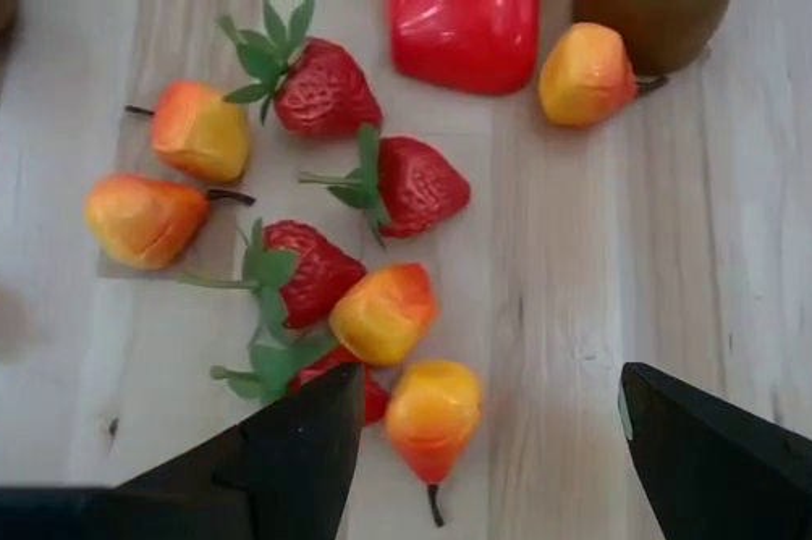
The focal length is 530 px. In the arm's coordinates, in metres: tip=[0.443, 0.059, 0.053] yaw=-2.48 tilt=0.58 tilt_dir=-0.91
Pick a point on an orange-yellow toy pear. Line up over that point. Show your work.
Orange-yellow toy pear: at (431, 411)
Spot straight below the gripper: (480, 388)
Gap right in the picture ≈ -0.014 m
Gap up in the picture ≈ -0.006 m
Picture right, in the arm's axes = (cos(yaw), sin(yaw)) = (cos(-2.48), sin(-2.48)) = (-0.789, -0.614)
Picture up, in the arm's axes = (-sin(yaw), cos(yaw)) = (0.614, -0.789)
Move = gap right × picture right + gap up × picture up = -0.014 × (-0.789, -0.614) + (-0.006) × (0.614, -0.789) = (0.007, 0.013) m
New position = tip + move = (0.443, 0.059) + (0.007, 0.013) = (0.450, 0.072) m
Length of the move = √(0.007² + 0.013²) = 0.015 m
Already lined up (within 0.02 m)? 0.015 < 0.02, so yes
